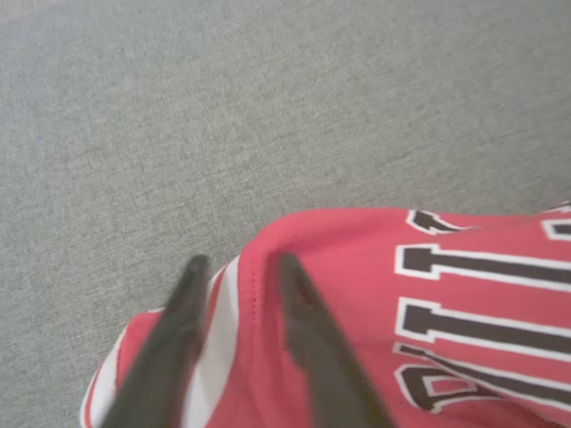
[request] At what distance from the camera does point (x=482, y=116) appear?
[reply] 6.6 inches
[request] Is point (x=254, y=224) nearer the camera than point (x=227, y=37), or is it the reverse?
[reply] Point (x=254, y=224)
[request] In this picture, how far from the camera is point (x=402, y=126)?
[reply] 6.4 inches
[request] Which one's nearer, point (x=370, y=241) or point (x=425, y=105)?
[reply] Point (x=370, y=241)
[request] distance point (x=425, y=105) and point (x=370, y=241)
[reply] 3.6 inches
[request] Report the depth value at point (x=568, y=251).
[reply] 3.9 inches
